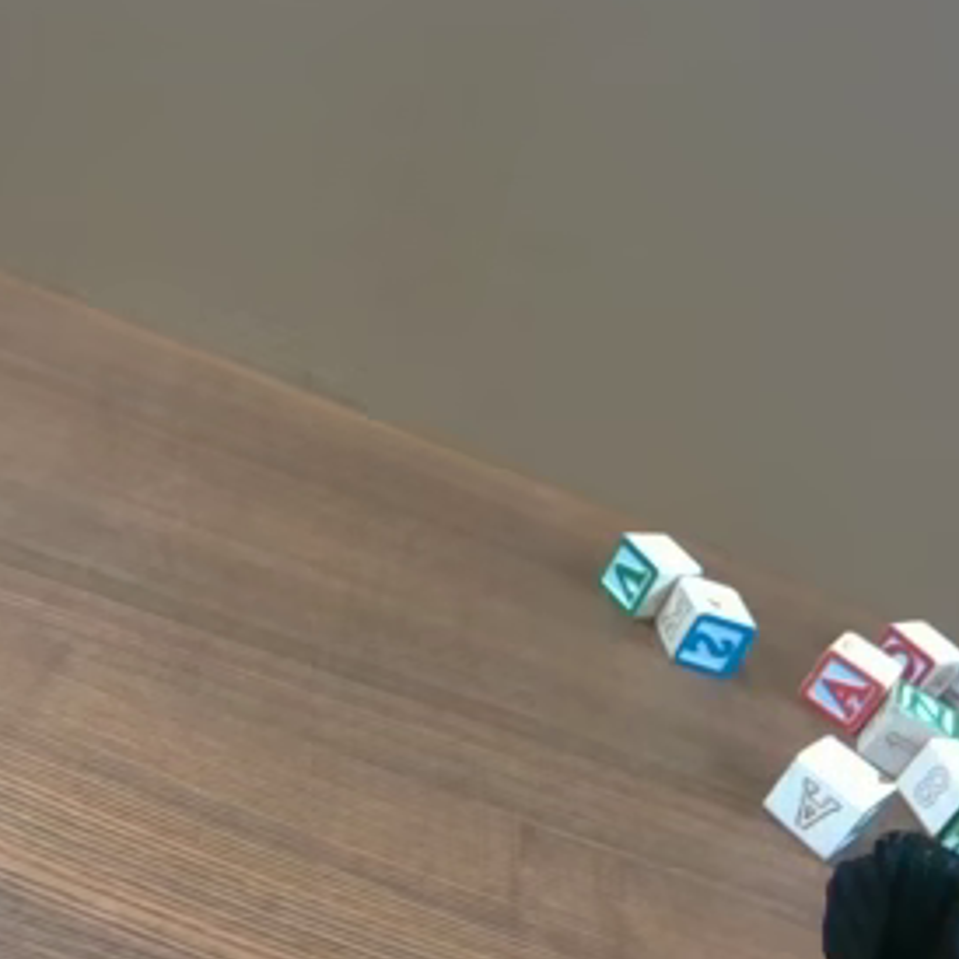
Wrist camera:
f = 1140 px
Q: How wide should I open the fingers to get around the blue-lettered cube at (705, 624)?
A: roughly 4.1 cm
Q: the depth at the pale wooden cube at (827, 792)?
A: About 42.4 cm.
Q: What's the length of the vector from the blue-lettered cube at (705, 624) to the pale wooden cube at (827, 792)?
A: About 10.2 cm, straight-line.
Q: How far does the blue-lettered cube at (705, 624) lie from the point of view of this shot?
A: Roughly 50.9 cm from the viewpoint.
